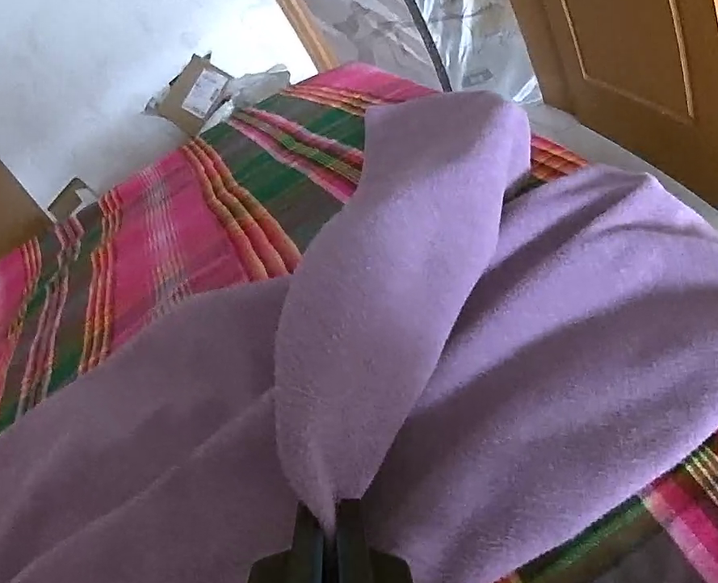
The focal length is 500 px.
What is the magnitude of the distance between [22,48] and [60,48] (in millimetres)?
126

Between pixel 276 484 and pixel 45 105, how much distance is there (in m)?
1.551

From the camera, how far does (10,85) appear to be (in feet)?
3.730

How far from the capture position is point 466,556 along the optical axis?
105mm

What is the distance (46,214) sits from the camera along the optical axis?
4.530ft

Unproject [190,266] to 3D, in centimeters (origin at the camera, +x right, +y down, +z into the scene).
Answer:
(-11.2, -1.9, 32.1)

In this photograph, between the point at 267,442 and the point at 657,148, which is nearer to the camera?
the point at 267,442

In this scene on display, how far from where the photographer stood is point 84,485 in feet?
0.509

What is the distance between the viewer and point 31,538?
14.3cm

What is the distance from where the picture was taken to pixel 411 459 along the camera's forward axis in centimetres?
12.9

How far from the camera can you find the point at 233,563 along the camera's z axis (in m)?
0.118

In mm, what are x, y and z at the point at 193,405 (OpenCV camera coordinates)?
(-60, 40, 169)

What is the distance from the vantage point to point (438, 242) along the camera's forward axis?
15.5 cm

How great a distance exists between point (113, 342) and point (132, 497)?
175 mm

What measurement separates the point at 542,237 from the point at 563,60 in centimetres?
176.3

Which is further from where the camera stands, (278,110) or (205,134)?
(205,134)

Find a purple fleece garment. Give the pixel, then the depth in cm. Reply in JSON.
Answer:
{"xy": [537, 333], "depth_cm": 14.8}

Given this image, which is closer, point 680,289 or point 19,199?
point 680,289
